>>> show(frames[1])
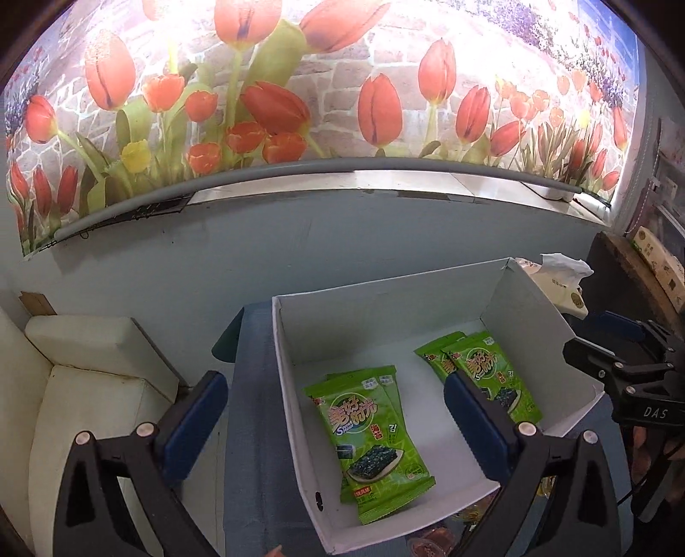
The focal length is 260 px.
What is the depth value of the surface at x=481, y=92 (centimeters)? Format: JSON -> {"answer_cm": 24.8}
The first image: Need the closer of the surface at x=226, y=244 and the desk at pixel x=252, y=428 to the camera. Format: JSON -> {"answer": "desk at pixel x=252, y=428"}
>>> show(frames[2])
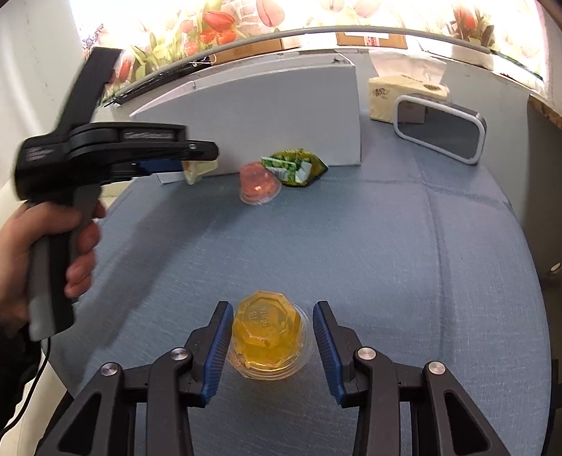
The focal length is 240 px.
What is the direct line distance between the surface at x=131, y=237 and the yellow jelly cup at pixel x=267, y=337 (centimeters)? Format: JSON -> {"answer_cm": 23.3}
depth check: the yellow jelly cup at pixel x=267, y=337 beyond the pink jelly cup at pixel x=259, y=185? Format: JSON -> {"answer": false}
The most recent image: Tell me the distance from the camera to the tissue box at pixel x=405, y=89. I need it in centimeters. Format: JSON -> {"answer_cm": 29.8}
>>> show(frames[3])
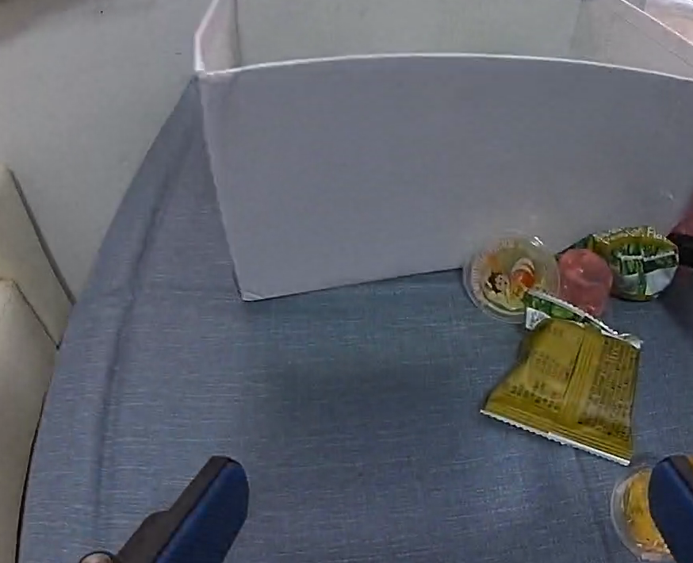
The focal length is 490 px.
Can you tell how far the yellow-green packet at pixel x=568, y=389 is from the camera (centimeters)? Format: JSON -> {"answer_cm": 18.6}
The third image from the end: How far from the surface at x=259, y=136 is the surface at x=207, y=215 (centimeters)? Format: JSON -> {"answer_cm": 16.4}
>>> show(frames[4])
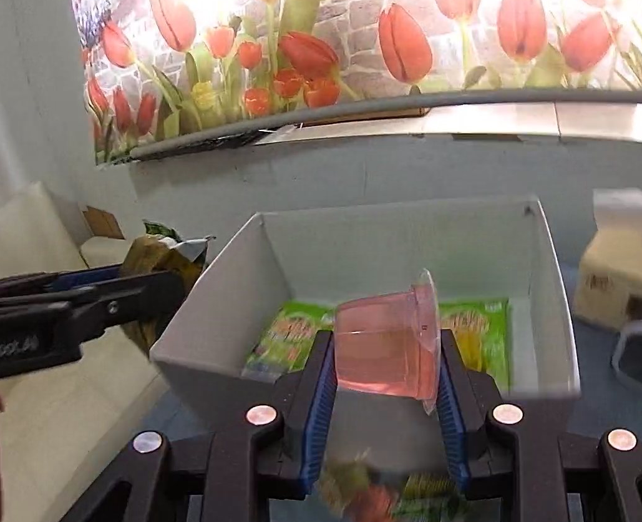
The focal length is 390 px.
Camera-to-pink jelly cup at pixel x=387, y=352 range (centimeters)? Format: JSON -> {"answer_cm": 11.1}
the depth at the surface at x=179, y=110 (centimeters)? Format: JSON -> {"answer_cm": 60.1}
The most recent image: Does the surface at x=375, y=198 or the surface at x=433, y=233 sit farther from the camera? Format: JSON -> {"answer": "surface at x=375, y=198"}
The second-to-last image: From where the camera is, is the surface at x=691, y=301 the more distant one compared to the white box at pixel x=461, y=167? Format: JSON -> {"answer": true}
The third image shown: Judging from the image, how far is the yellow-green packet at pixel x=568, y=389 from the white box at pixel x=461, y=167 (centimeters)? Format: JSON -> {"answer_cm": 10.7}
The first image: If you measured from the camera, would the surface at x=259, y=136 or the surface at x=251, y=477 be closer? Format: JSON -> {"answer": "surface at x=251, y=477"}
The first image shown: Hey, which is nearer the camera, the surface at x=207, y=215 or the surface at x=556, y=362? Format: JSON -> {"answer": "surface at x=556, y=362"}
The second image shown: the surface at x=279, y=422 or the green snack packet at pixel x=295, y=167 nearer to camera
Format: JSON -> {"answer": "surface at x=279, y=422"}
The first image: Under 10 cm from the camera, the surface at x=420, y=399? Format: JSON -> {"answer": false}
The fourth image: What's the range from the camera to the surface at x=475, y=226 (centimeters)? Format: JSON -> {"answer_cm": 33.2}
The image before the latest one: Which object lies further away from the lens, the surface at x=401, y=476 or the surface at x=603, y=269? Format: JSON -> {"answer": "surface at x=603, y=269"}
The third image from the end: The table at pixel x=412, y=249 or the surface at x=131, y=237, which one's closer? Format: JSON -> {"answer": "table at pixel x=412, y=249"}
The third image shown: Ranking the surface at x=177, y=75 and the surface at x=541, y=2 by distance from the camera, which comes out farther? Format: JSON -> {"answer": "surface at x=177, y=75"}
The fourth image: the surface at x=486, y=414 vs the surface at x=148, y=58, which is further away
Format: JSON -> {"answer": "surface at x=148, y=58"}
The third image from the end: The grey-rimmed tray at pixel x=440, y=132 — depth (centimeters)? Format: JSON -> {"answer_cm": 25.7}
